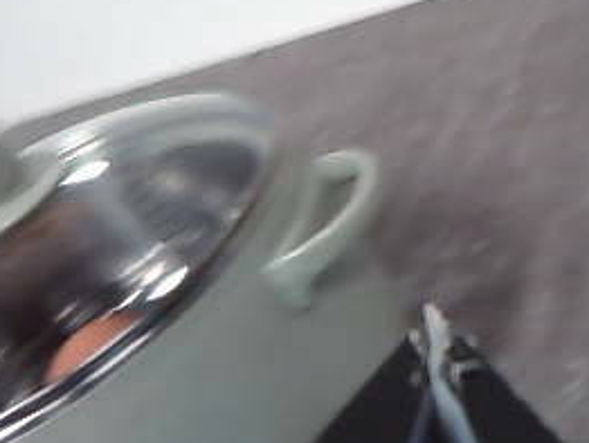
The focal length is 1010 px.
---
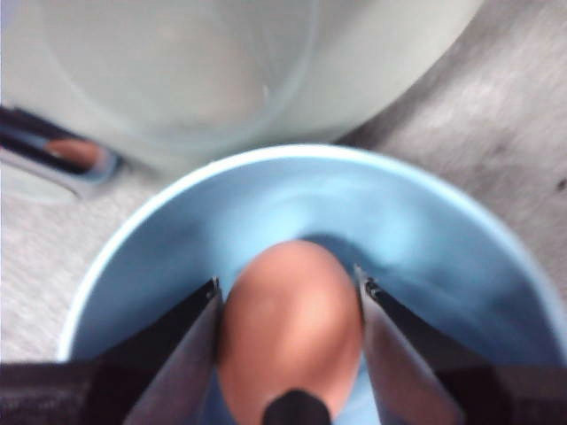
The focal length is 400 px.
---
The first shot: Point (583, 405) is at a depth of 40.5 centimetres.
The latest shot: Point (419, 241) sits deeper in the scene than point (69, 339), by 2.1 centimetres.
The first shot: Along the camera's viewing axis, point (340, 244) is 37.2 centimetres out.
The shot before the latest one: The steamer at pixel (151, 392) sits 35.2 centimetres from the camera.
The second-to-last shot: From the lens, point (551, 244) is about 49.9 centimetres away.
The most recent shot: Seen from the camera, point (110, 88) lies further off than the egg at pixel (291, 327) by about 4.7 centimetres.
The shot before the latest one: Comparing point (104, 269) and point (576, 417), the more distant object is point (104, 269).
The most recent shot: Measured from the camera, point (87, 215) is 16.8 centimetres away.
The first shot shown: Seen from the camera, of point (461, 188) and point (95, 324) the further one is point (461, 188).
